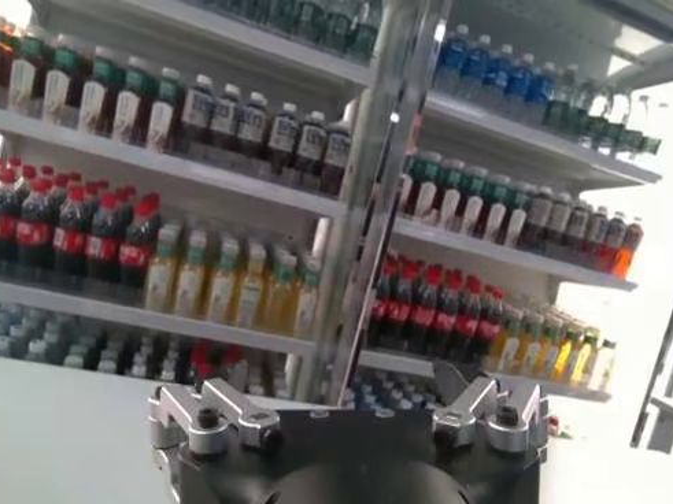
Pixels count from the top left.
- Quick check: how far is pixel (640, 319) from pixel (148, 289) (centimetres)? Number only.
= 177.7
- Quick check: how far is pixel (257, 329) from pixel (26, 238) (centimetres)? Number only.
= 54.8
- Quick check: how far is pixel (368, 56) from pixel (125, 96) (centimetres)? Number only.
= 59.9
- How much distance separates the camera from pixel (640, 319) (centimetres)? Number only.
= 177.4
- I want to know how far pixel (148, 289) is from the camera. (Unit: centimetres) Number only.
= 102.8
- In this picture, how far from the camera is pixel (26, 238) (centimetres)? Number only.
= 94.2
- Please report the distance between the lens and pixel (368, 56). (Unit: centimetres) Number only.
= 116.8
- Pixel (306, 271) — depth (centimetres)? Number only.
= 114.2
